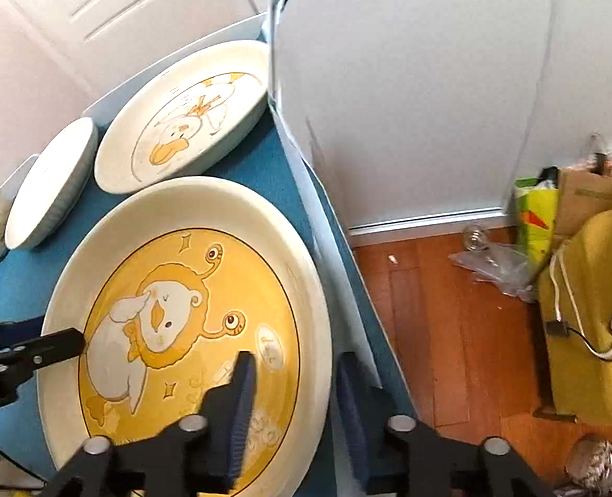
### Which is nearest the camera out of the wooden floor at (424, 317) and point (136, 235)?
point (136, 235)

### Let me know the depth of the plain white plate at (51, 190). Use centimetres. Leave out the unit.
30.2

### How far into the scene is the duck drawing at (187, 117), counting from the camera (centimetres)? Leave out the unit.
24.6

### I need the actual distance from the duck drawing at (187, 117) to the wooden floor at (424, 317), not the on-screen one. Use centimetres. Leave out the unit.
70.8

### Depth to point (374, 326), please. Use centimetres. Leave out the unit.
10.4

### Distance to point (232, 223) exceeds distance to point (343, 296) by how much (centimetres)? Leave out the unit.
4.2

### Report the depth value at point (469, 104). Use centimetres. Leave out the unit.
49.2

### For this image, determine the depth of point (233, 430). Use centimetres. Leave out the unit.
7.3

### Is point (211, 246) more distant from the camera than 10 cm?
Yes

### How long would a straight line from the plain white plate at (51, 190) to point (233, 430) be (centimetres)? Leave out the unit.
39.4

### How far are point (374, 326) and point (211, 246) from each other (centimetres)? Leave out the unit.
9.7

